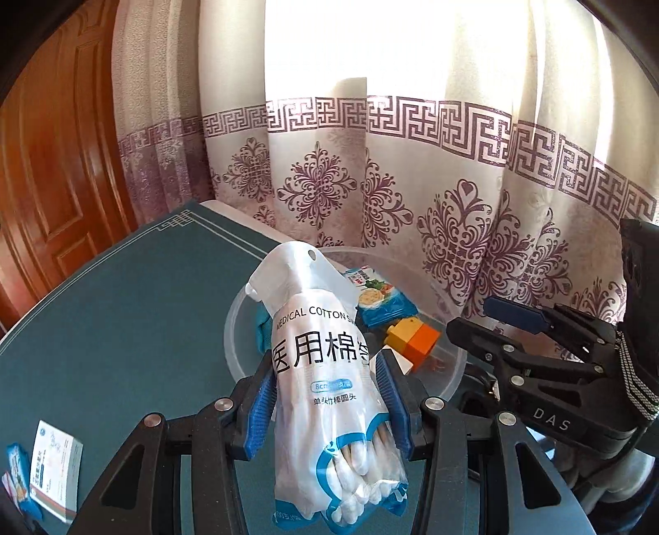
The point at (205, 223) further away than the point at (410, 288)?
Yes.
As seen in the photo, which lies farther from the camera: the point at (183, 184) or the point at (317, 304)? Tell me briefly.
The point at (183, 184).
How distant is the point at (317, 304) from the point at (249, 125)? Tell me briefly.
~47.7 cm
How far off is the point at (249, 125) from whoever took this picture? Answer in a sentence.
I'd estimate 40.8 cm.
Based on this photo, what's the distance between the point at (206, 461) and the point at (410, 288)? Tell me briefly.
roughly 27.5 cm
